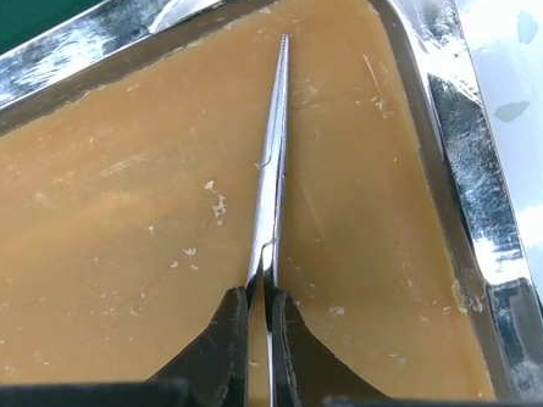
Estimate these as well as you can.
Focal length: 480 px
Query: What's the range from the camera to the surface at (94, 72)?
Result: Its depth is about 0.137 metres.
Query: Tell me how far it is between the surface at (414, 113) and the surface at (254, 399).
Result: About 0.106 metres.
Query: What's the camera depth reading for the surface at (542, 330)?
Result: Close to 0.134 metres.
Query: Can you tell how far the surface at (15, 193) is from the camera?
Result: It's 0.155 metres away.
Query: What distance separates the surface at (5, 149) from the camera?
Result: Around 0.151 metres.
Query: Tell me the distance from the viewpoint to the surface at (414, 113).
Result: Around 0.134 metres.
